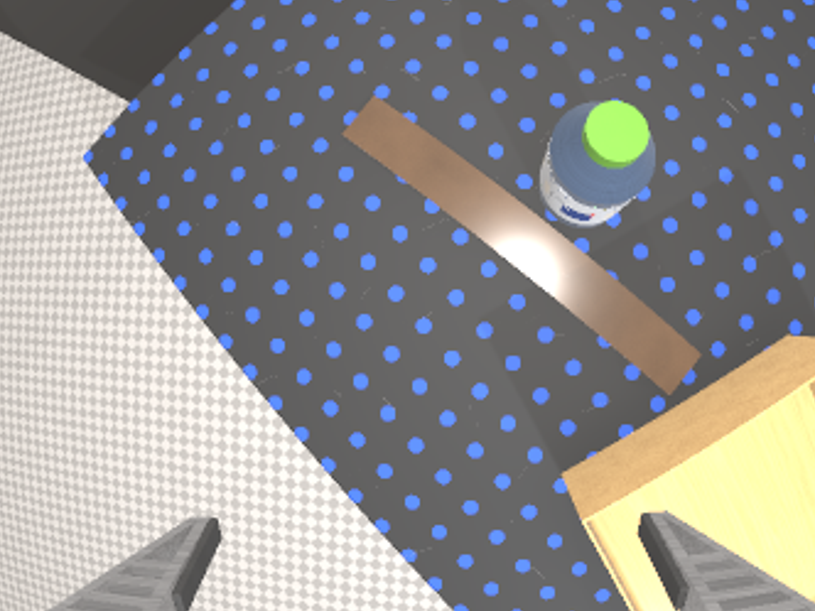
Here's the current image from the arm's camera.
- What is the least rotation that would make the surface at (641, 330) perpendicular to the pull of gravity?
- About 0°.
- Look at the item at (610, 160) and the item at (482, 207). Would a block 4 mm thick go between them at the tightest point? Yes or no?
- Yes.
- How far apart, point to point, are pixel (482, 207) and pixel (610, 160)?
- About 131 mm.
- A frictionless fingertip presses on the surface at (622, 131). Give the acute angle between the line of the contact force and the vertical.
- About 0°.
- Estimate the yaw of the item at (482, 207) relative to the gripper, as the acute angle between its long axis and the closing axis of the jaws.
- About 39°.
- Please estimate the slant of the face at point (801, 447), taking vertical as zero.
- About 90°.
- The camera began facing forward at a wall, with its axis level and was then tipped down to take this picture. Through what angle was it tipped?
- About 82°.
